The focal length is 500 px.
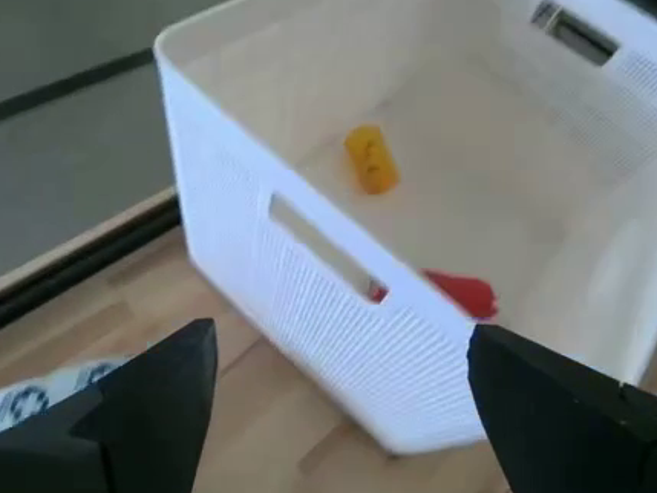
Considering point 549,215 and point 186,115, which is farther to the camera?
point 549,215

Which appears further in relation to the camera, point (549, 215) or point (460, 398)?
point (549, 215)

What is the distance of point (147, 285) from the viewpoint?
16.26 inches

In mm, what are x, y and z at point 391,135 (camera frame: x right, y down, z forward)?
(70, -125, 566)

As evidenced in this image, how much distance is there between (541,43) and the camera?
488mm

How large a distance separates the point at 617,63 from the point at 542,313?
23.3 centimetres

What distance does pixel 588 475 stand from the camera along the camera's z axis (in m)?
0.070

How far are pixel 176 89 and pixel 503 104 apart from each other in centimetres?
39.0

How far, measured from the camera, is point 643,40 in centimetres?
43.8

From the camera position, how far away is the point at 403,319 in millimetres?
253

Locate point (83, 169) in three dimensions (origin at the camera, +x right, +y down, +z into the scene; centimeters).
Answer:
(-79.2, -25.0, 155.6)

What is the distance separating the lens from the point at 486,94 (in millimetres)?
548

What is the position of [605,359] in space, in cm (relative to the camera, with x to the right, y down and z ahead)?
(14.2, 5.8, 26.1)

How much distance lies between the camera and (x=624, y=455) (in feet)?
0.209

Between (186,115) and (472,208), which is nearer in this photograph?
(186,115)

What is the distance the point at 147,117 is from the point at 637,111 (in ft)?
5.251

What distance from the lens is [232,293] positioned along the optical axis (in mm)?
404

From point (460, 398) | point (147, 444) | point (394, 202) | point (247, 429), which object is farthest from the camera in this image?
point (394, 202)

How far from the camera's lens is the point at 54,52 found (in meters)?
1.783

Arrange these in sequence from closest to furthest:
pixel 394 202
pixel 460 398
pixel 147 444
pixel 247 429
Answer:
pixel 147 444, pixel 460 398, pixel 247 429, pixel 394 202

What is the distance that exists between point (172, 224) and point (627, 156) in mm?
438

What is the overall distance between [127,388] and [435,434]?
272 millimetres

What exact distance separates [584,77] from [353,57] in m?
0.220
